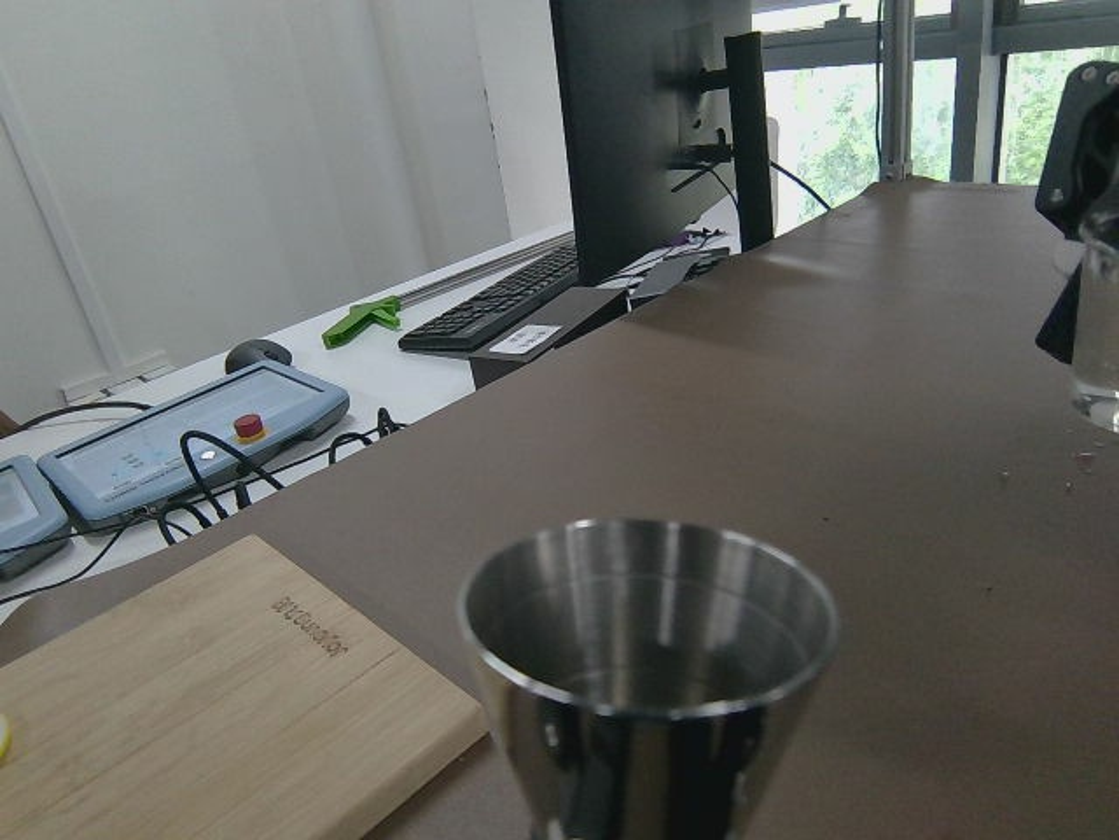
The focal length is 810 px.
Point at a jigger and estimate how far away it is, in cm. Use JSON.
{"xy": [651, 657], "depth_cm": 16.4}
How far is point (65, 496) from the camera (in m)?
0.825
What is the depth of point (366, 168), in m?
2.464
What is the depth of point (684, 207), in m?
0.977
